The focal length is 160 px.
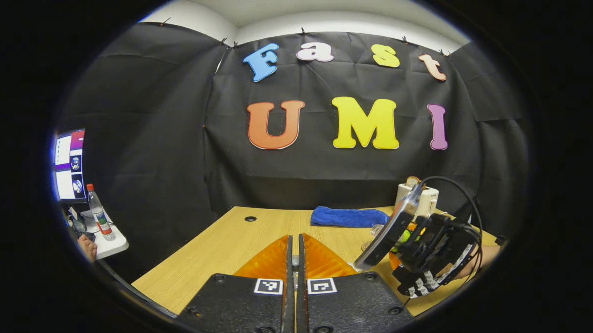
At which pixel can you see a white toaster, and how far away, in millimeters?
(427, 199), 459 millimeters

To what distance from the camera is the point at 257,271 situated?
0.079 metres

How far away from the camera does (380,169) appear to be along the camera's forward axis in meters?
0.689

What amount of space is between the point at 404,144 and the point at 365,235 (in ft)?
1.746

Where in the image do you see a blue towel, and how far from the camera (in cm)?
(350,217), 58.6 cm

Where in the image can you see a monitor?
(69,164)

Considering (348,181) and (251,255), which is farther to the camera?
(348,181)

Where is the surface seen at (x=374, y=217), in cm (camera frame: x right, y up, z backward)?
(31.0, -23.0, -55.4)

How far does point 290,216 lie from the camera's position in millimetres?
678

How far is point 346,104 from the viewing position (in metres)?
0.710

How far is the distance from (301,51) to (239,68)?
1.402 ft

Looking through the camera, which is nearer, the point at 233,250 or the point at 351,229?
the point at 233,250

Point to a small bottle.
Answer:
(97,214)

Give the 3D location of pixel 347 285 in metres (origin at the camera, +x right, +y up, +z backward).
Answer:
(0.027, -0.070, -0.057)

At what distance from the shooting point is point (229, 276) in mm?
63

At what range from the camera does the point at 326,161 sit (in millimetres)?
724

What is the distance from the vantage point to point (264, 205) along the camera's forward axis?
0.780 metres

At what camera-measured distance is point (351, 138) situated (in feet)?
2.331

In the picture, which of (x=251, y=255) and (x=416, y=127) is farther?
(x=416, y=127)

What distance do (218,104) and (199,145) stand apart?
0.964ft

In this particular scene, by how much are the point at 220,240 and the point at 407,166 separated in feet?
2.885
